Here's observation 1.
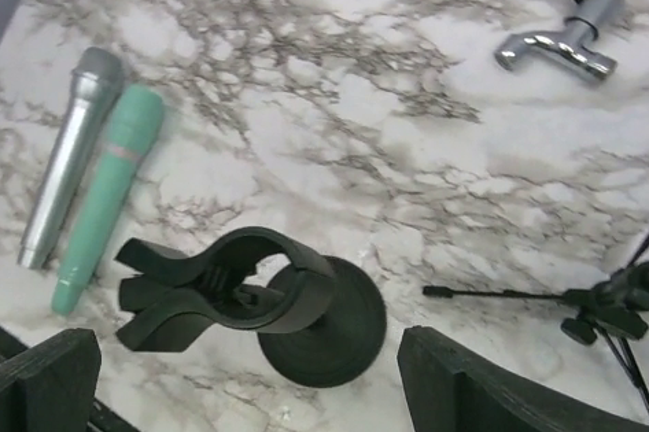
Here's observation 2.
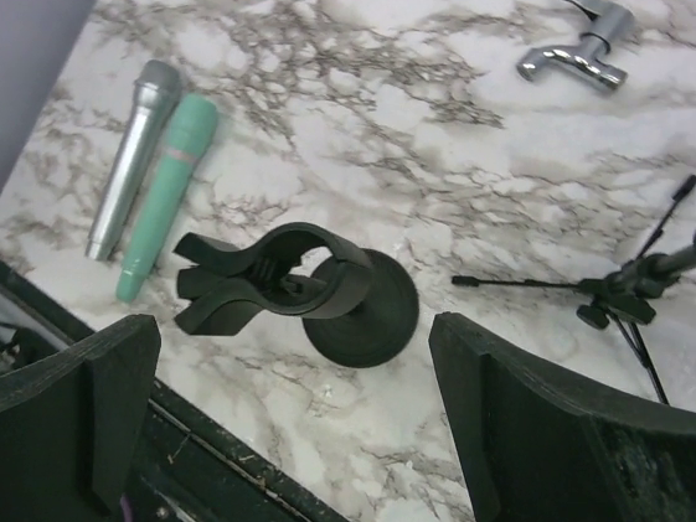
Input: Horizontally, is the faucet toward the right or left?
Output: right
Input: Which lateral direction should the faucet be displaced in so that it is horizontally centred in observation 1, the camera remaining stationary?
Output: left
